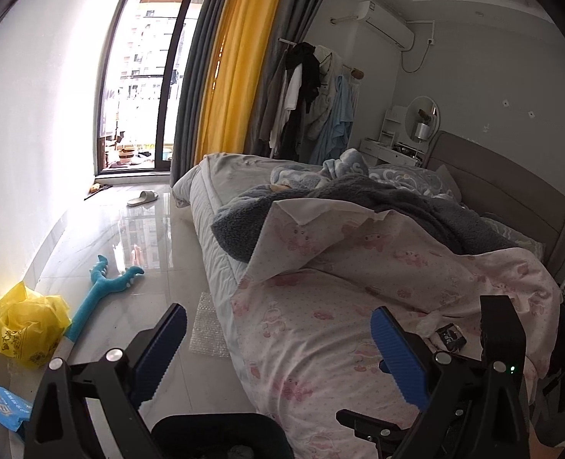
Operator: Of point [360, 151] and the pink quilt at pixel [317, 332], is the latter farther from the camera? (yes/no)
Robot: No.
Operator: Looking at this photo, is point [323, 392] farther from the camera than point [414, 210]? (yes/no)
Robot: No.
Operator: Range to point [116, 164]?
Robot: 2.007 m.
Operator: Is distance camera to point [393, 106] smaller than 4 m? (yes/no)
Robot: Yes.
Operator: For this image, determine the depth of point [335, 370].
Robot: 0.252 m.
